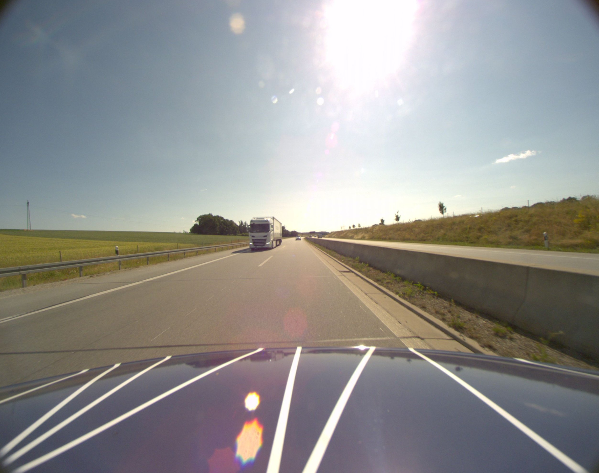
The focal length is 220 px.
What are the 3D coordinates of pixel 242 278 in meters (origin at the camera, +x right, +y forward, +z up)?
(-2.31, 8.77, -1.70)

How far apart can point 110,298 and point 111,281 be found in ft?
11.6

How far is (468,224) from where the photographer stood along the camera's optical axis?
27.2 metres

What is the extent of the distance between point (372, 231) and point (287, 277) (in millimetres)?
56719

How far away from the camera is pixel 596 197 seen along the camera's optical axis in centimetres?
1791

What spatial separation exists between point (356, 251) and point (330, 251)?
8.08 metres

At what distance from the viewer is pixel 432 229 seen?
33.5m

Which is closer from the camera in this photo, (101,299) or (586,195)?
(101,299)

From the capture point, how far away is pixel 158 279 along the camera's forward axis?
901 cm

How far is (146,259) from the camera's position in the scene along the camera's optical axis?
1400cm

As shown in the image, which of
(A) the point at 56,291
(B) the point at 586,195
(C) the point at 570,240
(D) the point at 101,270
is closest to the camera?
(A) the point at 56,291

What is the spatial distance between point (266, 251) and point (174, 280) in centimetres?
1472

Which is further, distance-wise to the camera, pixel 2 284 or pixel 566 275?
pixel 2 284

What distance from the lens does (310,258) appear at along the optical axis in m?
15.0

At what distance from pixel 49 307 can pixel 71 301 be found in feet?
1.45

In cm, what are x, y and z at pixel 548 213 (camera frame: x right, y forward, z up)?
(2199, 1923, 200)

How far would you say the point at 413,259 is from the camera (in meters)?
6.07

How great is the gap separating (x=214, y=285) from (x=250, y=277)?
1.65 meters

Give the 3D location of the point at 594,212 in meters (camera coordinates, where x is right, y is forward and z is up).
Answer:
(21.38, 15.75, 1.75)

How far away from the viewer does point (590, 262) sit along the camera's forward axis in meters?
8.74

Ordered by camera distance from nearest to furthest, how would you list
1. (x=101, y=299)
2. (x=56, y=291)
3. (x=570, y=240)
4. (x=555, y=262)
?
(x=101, y=299), (x=56, y=291), (x=555, y=262), (x=570, y=240)

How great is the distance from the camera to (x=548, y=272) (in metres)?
7.09

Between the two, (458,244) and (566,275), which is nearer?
(566,275)
